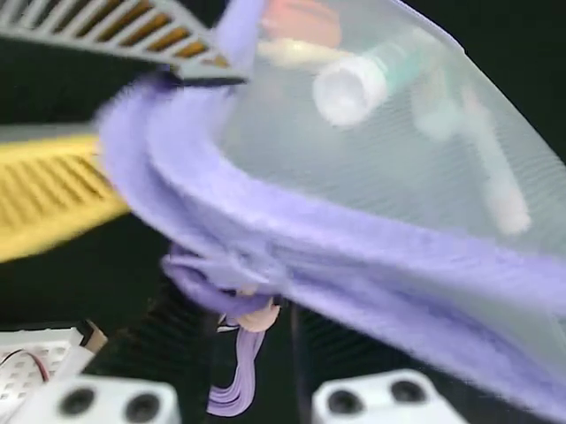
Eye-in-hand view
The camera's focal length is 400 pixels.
> what depth is the surface at (279,364) at
A rough figure will do.
30cm
> Find the depth of the surface at (529,87). A rough figure will do.
26cm
> Tell me the distance from the viewpoint to the surface at (554,69). A rough figure will do.
26cm
> Tell me the distance from the camera to the surface at (126,36). A rough figure will do.
9cm
> The surface at (313,337) — depth? A rough figure will do.
10cm
